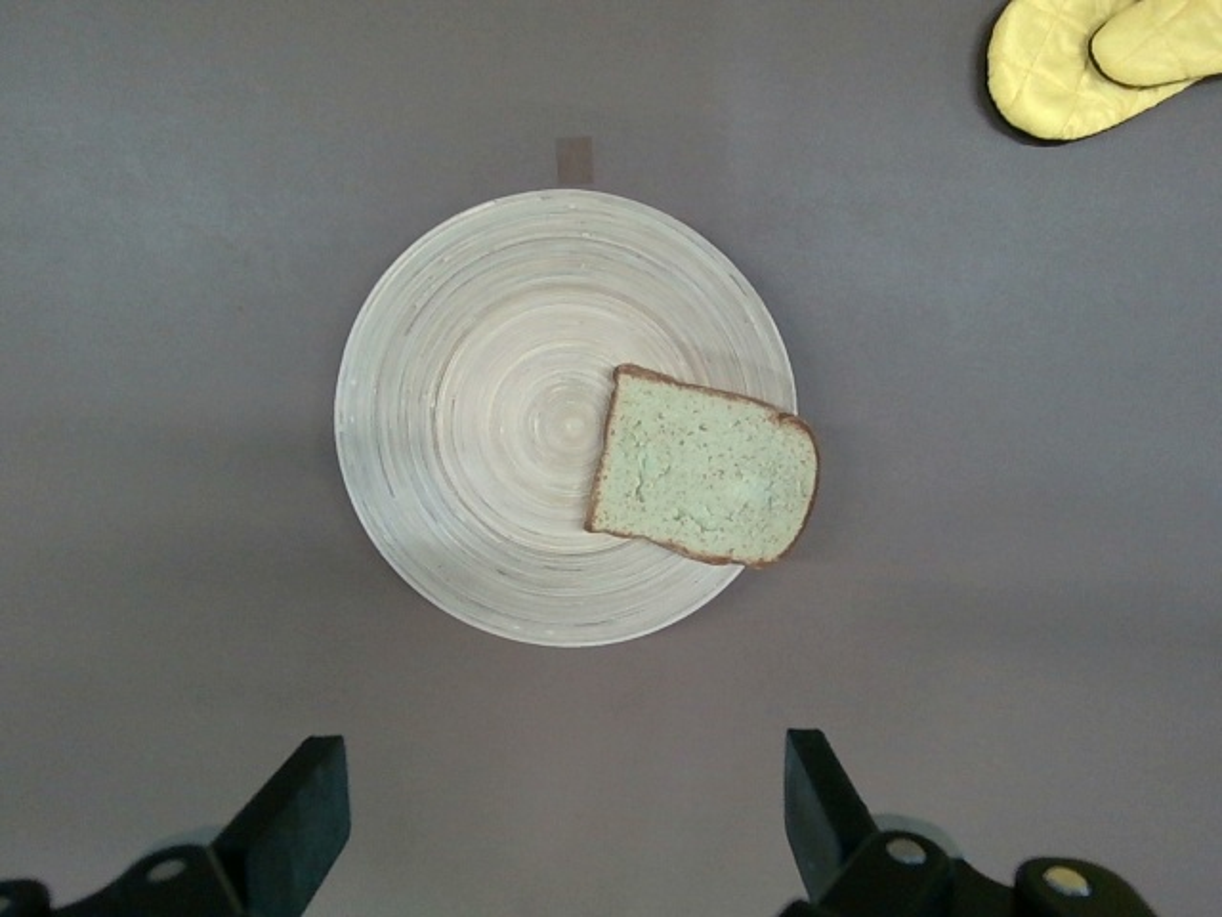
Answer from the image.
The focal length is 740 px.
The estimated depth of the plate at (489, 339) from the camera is 19.7 inches.
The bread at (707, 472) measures 5.5 inches across.
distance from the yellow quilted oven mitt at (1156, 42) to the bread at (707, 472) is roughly 14.8 inches
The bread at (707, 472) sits 19.0 inches from the camera.
